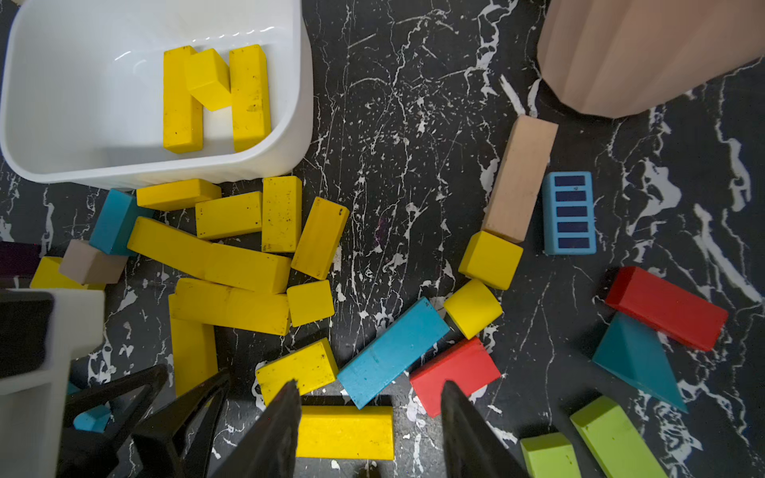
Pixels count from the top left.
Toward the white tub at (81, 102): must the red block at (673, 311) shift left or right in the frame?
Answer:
left
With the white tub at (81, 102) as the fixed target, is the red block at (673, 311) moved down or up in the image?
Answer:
up
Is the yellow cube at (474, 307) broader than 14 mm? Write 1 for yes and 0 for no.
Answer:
1
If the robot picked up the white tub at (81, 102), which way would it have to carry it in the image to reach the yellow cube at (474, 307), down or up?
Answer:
down
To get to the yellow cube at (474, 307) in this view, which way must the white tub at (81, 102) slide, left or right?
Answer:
right
